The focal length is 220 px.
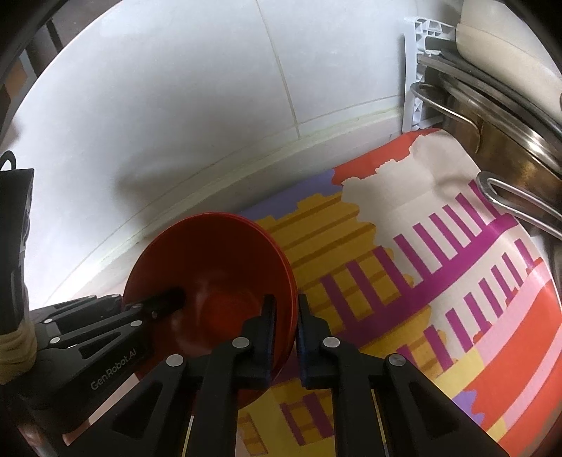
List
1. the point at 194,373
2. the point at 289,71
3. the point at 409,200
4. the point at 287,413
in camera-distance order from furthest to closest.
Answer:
the point at 409,200 → the point at 289,71 → the point at 287,413 → the point at 194,373

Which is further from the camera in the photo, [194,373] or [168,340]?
[168,340]

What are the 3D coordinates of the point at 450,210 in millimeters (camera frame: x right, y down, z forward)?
(164, -31, 166)

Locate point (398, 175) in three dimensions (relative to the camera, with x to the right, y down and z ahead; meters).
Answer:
(0.118, -0.069, 0.196)

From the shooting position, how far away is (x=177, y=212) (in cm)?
19.2

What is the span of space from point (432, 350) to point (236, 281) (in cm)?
15.9

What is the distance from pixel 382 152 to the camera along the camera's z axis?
0.21 metres

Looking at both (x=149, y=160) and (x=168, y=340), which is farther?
(x=149, y=160)

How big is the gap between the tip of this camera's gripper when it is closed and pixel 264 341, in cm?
4.9

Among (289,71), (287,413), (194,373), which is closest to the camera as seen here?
(194,373)

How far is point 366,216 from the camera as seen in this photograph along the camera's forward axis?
0.18m

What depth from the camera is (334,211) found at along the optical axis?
0.639 feet

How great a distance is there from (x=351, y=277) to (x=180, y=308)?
5.34 inches

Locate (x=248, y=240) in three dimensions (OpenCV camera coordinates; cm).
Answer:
(-2.3, -0.1, 13.5)

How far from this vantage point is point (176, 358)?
0.213 feet

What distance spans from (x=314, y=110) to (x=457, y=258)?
188mm

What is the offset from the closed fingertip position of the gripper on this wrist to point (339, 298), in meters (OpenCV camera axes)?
(0.040, 0.006, 0.028)

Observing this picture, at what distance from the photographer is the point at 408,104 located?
172mm

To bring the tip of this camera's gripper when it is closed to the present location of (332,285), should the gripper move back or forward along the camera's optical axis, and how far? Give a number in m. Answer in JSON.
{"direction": "forward", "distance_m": 0.034}

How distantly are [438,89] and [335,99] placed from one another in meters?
0.11

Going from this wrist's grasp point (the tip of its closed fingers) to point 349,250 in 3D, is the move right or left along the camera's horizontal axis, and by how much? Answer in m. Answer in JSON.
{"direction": "right", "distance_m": 0.053}

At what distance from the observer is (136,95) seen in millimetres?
105

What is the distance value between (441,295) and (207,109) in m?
0.24

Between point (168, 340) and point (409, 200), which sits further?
point (409, 200)

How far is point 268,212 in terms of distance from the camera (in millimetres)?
207

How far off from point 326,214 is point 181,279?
5.38 inches

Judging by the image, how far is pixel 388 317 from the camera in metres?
0.14
